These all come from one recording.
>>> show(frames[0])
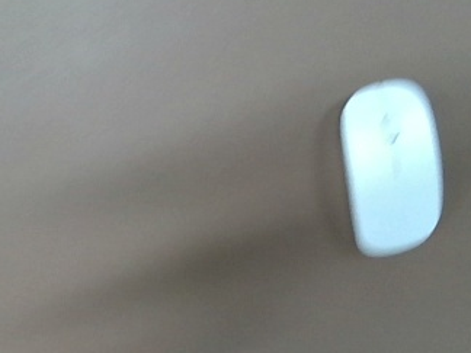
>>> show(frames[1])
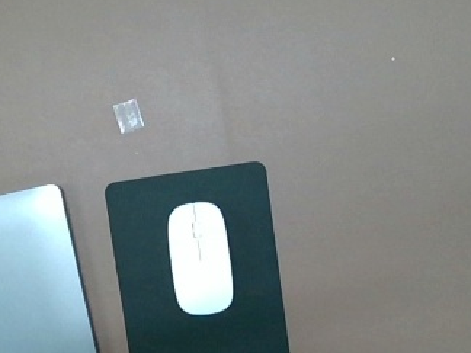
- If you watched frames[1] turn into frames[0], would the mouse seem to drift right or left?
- Right
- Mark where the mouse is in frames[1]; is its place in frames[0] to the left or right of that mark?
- Right
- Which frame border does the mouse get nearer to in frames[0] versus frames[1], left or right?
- Right
